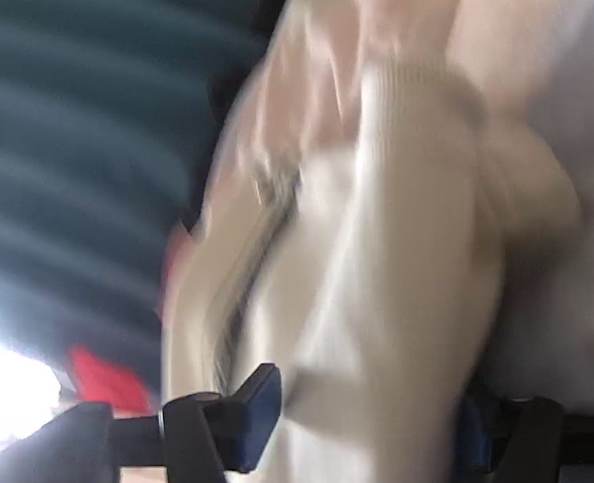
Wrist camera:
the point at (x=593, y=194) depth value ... 4.5 inches
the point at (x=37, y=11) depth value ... 50.5 inches
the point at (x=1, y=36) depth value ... 49.9 inches
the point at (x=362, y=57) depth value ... 10.8 inches
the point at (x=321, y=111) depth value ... 12.4 inches
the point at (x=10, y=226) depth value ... 53.2 inches
